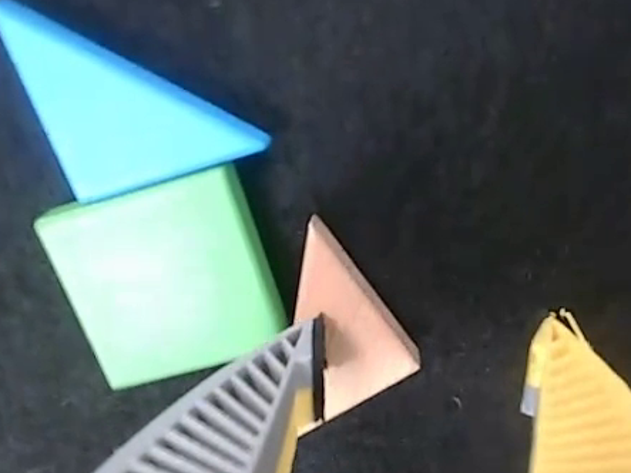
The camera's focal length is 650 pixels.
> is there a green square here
Yes.
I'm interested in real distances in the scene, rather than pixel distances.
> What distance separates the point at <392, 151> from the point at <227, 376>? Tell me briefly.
roughly 4.7 cm
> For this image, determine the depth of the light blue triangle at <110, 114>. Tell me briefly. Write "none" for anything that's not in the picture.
10.6 cm or so.
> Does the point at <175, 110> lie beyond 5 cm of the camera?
Yes.
